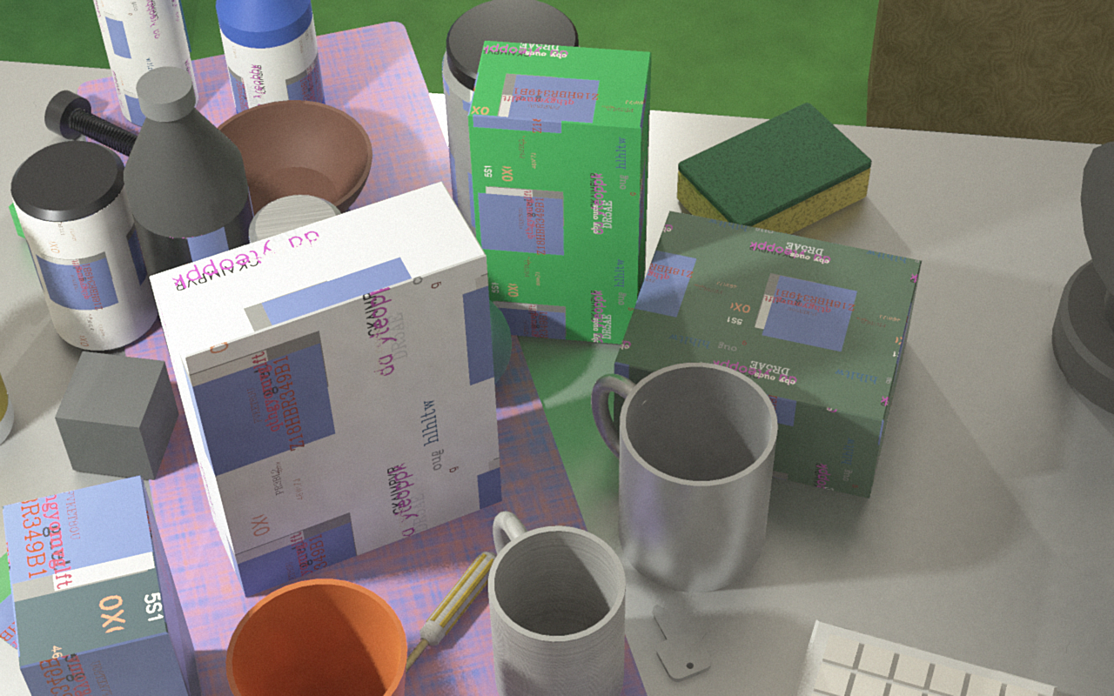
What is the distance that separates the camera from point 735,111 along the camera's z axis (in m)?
2.665

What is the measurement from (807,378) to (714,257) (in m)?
0.104

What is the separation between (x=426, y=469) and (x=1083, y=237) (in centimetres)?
47.0

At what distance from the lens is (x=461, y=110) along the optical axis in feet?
3.761

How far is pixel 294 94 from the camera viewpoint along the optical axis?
50.01 inches

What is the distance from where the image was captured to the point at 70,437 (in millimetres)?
1094

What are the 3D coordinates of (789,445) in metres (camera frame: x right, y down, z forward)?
(0.132, 0.055, 1.083)

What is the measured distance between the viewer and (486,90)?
1.058 metres

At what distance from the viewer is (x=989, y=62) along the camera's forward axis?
2.523m

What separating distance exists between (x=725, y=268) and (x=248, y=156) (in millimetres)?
346

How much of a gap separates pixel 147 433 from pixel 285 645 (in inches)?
7.83

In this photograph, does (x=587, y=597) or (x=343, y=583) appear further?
(x=587, y=597)

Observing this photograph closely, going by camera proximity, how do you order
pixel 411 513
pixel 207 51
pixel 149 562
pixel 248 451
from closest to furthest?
pixel 149 562 < pixel 248 451 < pixel 411 513 < pixel 207 51

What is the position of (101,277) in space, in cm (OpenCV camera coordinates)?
(-26.8, -4.2, 112.7)

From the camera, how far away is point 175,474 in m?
1.116

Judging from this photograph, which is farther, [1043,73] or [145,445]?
[1043,73]

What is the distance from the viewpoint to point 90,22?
9.232 feet
